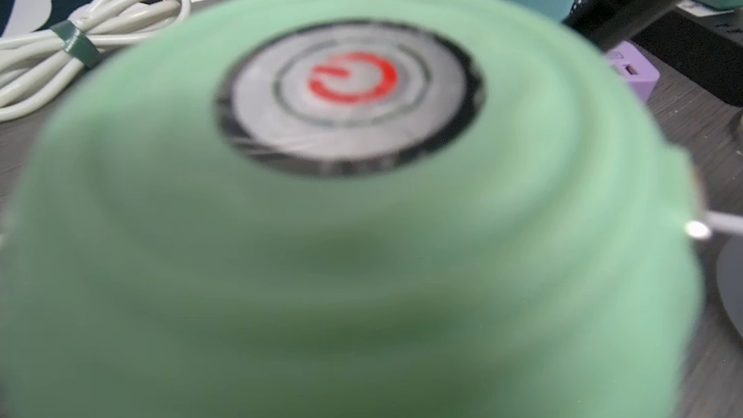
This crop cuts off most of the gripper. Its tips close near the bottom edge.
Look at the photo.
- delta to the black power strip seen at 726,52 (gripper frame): Right 8.8 in, up 2.7 in and forward 7.1 in
